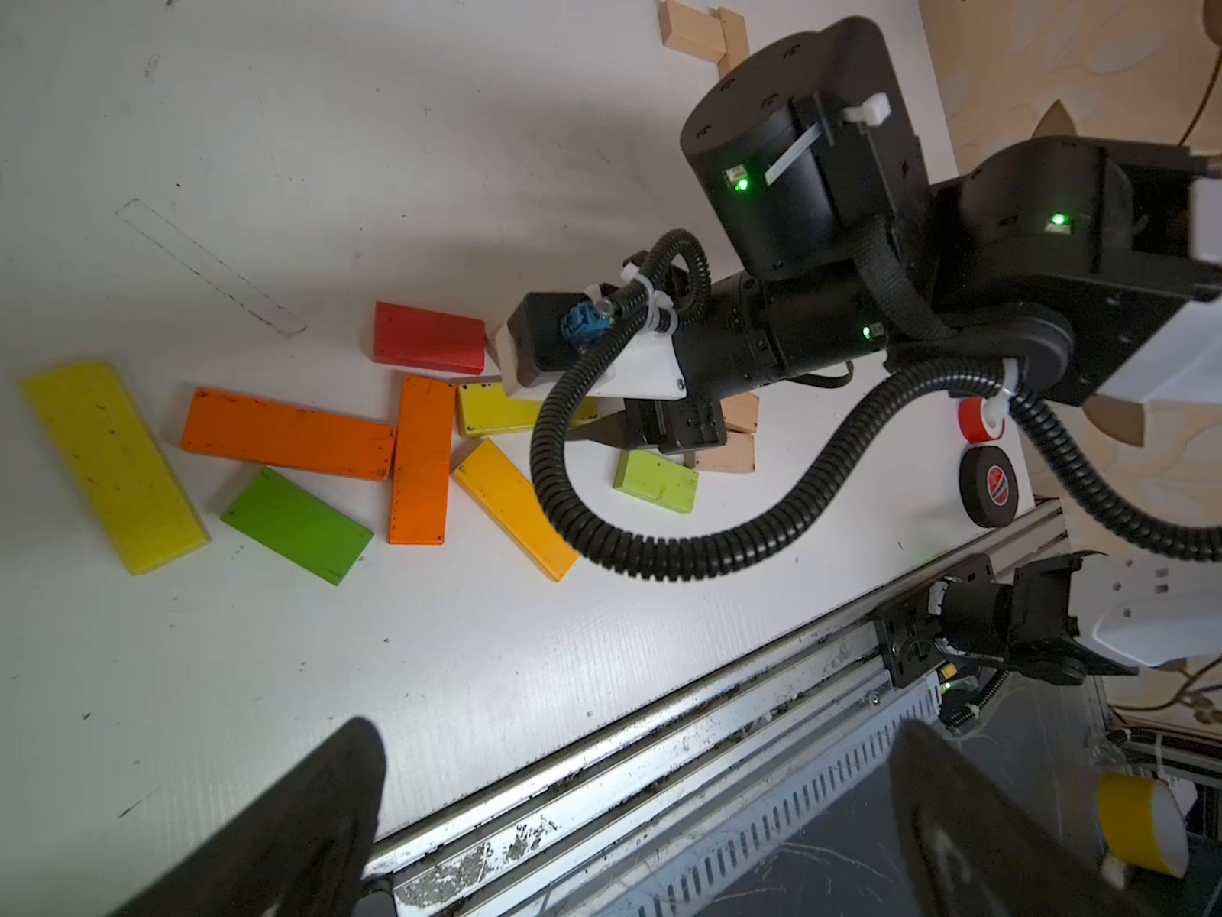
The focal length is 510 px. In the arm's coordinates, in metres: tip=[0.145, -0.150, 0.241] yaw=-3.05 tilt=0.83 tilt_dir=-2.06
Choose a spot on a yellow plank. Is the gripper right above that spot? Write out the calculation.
Yellow plank: pixel (87, 412)
Spot straight below the gripper: (428, 627)
Gap right in the image ≈ -0.148 m
Gap up in the image ≈ 0.094 m
Image right, in the arm's axes = (cos(yaw), sin(yaw)) = (cos(-3.05), sin(-3.05)) = (-0.996, -0.091)
Image up, in the arm's axes = (-sin(yaw), cos(yaw)) = (0.091, -0.996)
Move = gap right * image right + gap up * image up = -0.148 * (-0.996, -0.091) + 0.094 * (0.091, -0.996) = (0.156, -0.080) m
Goal = tip + move = (0.145, -0.150) + (0.156, -0.080) = (0.301, -0.230) m
Distance to move = sqrt(0.156^2 + (-0.080)^2) = 0.175 m
Lined up (within 0.02 m)? 0.175 >= 0.02, so no
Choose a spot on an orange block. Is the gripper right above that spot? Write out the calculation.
Orange block: pixel (240, 428)
Spot straight below the gripper: (428, 627)
Gap right in the image ≈ -0.095 m
Gap up in the image ≈ 0.094 m
Image right, in the arm's axes = (cos(yaw), sin(yaw)) = (cos(-3.05), sin(-3.05)) = (-0.996, -0.091)
Image up, in the arm's axes = (-sin(yaw), cos(yaw)) = (0.091, -0.996)
Move = gap right * image right + gap up * image up = -0.095 * (-0.996, -0.091) + 0.094 * (0.091, -0.996) = (0.103, -0.085) m
Goal = tip + move = (0.145, -0.150) + (0.103, -0.085) = (0.248, -0.235) m
Distance to move = sqrt(0.103^2 + (-0.085)^2) = 0.134 m
Lined up (within 0.02 m)? 0.134 >= 0.02, so no
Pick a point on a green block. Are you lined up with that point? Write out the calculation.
Green block: pixel (276, 513)
Spot straight below the gripper: (428, 627)
Gap right in the image ≈ -0.076 m
Gap up in the image ≈ 0.055 m
Image right, in the arm's axes = (cos(yaw), sin(yaw)) = (cos(-3.05), sin(-3.05)) = (-0.996, -0.091)
Image up, in the arm's axes = (-sin(yaw), cos(yaw)) = (0.091, -0.996)
Move = gap right * image right + gap up * image up = -0.076 * (-0.996, -0.091) + 0.055 * (0.091, -0.996) = (0.081, -0.048) m
Goal = tip + move = (0.145, -0.150) + (0.081, -0.048) = (0.226, -0.198) m
Distance to move = sqrt(0.081^2 + (-0.048)^2) = 0.094 m
Lined up (within 0.02 m)? 0.094 >= 0.02, so no
